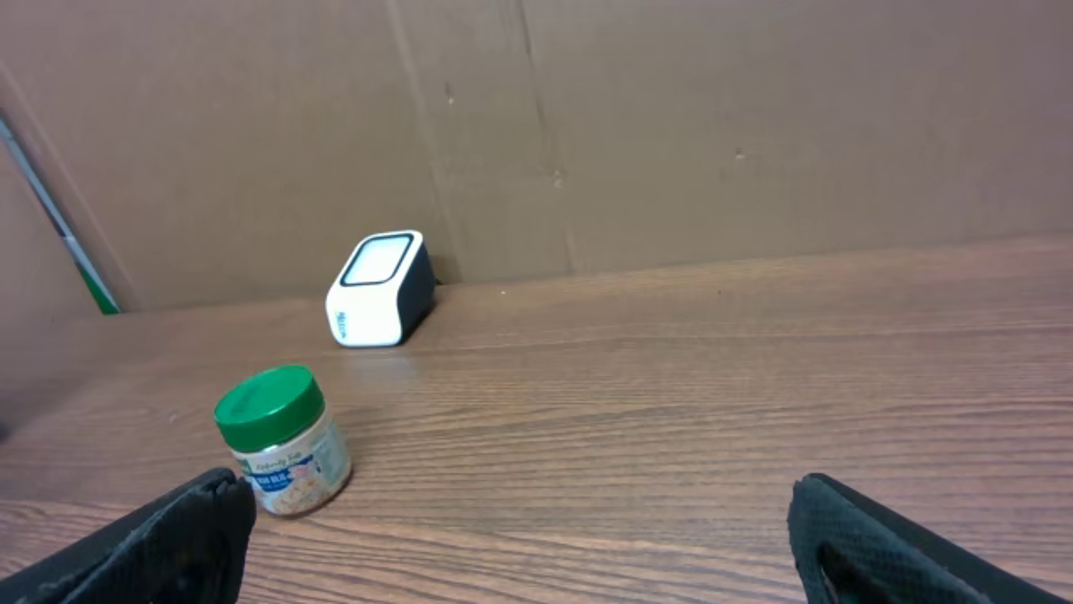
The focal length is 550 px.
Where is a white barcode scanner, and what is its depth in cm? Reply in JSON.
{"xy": [378, 302], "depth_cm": 56.1}
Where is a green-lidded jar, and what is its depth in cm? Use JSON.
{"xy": [285, 442], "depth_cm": 34.9}
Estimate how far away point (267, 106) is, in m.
0.671
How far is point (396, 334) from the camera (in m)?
0.569
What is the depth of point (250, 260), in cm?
79.6
